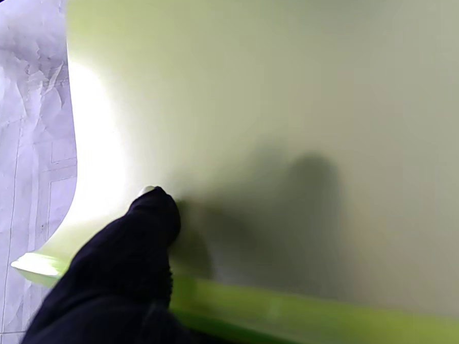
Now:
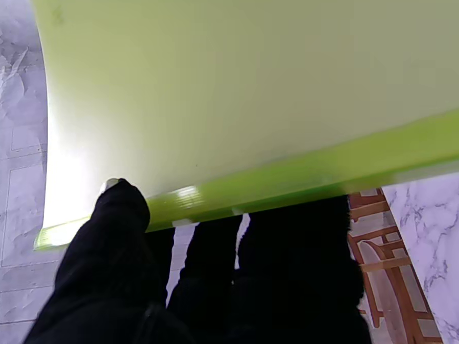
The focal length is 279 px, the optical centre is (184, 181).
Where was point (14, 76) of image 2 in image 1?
[51, 90]
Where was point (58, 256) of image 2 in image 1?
hidden
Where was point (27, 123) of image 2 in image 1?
[65, 136]
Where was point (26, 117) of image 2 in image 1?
[63, 130]
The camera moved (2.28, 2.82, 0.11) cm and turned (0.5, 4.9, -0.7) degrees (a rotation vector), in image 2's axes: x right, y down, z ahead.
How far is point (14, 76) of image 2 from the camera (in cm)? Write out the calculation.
Match in image 1: (51, 90)
Lens distortion: small
Without the rotation = (51, 90) rotated by (-0.5, -4.9, 0.7) degrees = (22, 87)
Parallax in y = 87 − 76 = 11 px
Pixels from centre = 87 − 181 = -94 px
Depth = (focal length × move down − pixels from centre × move ahead) / parallax = (279 × 2.82 − (-94) × 0.11) / 11 = (786.78 − (-10.34)) / 11 = 797.12 / 11 = 72.5 cm
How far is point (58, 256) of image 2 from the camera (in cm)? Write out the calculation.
Match in image 1: hidden, so can't triangulate
Estimated depth ≈ 56.5 cm
